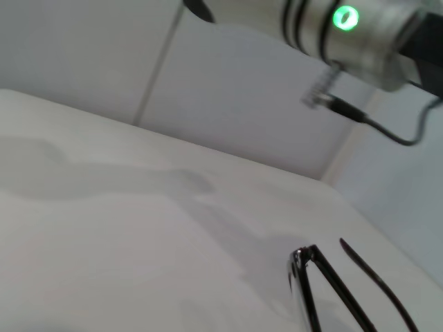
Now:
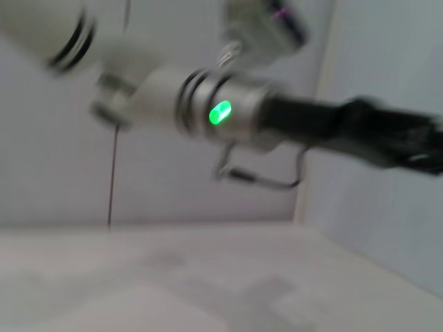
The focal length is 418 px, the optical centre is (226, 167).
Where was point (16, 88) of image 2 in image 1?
out of view
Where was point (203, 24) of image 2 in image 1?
out of view
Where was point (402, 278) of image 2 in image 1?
[419, 270]
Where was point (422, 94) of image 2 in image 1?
out of view
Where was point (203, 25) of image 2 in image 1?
out of view
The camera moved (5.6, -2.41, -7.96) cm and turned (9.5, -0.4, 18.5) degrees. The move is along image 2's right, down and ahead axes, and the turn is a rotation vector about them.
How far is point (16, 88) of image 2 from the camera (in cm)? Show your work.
Match in image 1: out of view, so can't triangulate
Estimated depth: about 55.8 cm
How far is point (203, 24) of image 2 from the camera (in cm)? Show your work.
Match in image 1: out of view, so can't triangulate
Estimated depth: about 65.0 cm
